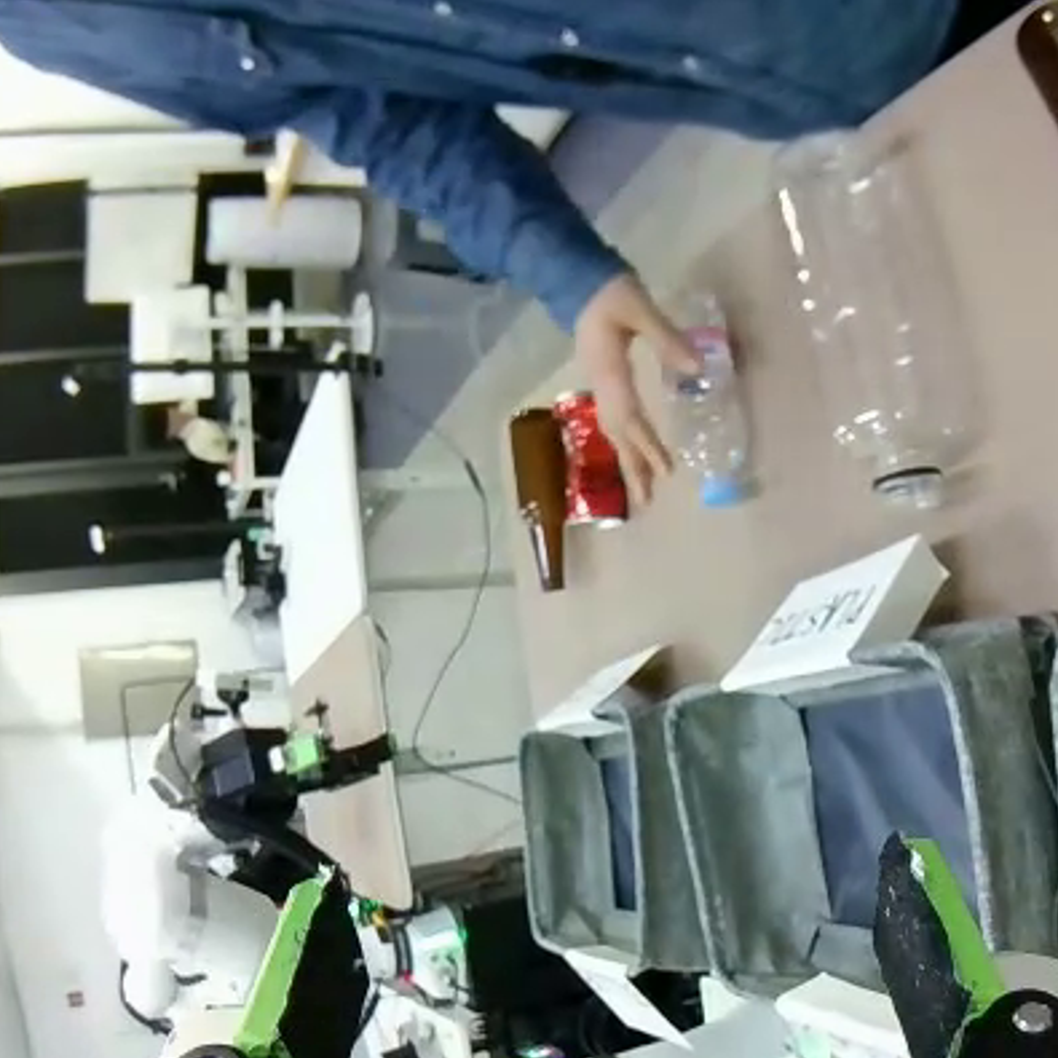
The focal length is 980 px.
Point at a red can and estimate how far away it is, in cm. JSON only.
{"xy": [595, 502], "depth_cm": 90.9}
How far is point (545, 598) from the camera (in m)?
1.112
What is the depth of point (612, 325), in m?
0.659
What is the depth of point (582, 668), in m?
1.039
